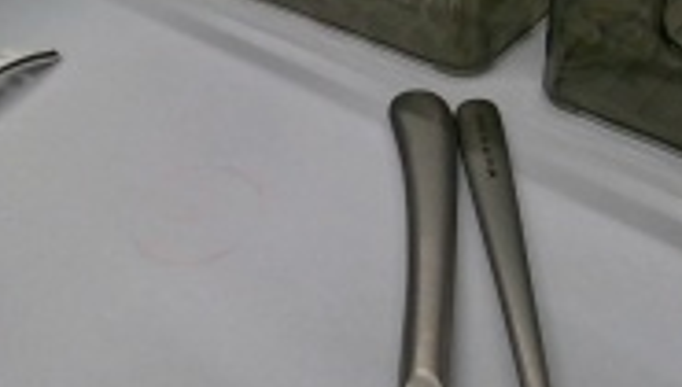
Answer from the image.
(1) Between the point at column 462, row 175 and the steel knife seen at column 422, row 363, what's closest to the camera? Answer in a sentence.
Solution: The steel knife seen at column 422, row 363 is nearer the lens.
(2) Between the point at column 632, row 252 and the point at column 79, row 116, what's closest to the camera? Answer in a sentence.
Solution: The point at column 632, row 252 is nearer the lens.
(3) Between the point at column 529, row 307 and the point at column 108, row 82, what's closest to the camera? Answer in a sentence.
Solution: The point at column 529, row 307 is nearer the lens.
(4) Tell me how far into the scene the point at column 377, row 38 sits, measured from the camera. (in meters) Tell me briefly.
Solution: Depth: 0.275 m.
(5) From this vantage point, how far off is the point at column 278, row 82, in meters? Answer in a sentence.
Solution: The camera is 0.269 m from the point at column 278, row 82.
